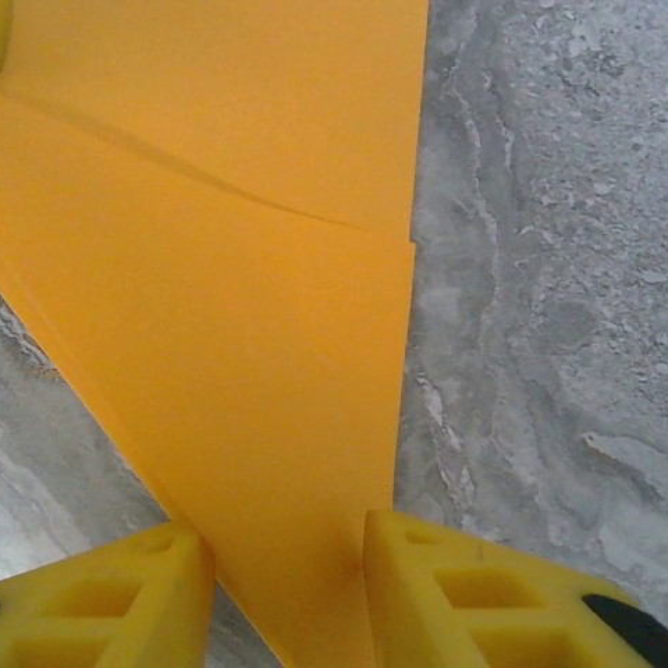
1. gripper to the paper at 228,279: go left or go right?
left
2. Seen from my wrist camera, is the paper at 228,279 above or below my line, and how far in centimetres?
3.7 centimeters up
3. what's the forward distance to the paper at 228,279 from the fingertips along the gripper's pointing direction
In centimetres, please.
2.9 centimeters
